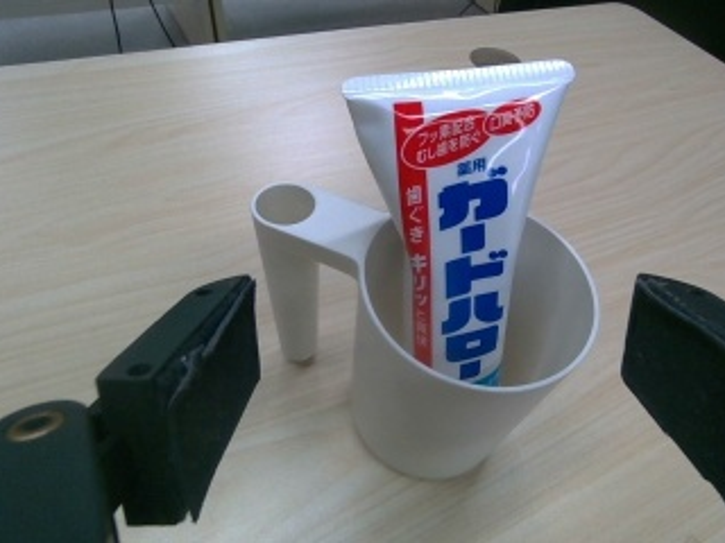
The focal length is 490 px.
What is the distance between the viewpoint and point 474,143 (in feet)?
0.43

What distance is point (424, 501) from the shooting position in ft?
0.66

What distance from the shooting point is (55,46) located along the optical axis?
49.78 inches

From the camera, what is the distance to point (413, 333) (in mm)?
163

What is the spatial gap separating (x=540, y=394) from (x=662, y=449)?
0.13 meters

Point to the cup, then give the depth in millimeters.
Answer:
(429,421), 158 millimeters

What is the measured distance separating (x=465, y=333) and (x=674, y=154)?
1.053 ft

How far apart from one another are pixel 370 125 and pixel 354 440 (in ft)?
0.47

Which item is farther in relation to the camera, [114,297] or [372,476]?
[114,297]

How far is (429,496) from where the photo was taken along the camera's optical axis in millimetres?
204

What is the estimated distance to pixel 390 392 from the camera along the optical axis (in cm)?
15.8

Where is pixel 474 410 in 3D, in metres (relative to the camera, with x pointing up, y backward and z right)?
(-0.041, -0.142, 0.033)

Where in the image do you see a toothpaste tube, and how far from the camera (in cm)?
(467, 227), 13.8 cm

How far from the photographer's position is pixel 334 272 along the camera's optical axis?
27.4 centimetres

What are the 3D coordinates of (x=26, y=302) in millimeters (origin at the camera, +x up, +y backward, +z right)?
(-15, -250, -164)

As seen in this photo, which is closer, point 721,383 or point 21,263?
point 721,383

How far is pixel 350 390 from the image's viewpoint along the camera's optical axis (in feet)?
0.76

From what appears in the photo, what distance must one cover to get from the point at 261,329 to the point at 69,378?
0.09 m

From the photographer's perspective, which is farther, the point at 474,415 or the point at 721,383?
the point at 474,415
